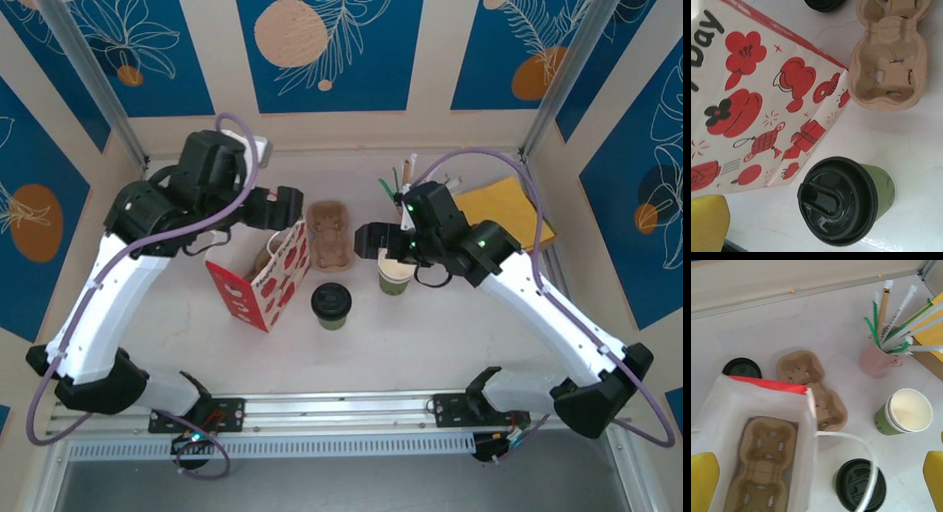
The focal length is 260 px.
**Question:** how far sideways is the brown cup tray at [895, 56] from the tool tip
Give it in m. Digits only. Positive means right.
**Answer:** +0.053

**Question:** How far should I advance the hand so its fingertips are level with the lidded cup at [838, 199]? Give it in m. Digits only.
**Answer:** 0.121

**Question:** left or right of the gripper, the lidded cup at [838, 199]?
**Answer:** left

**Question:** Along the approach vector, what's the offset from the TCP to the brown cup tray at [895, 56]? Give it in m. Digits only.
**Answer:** 0.291

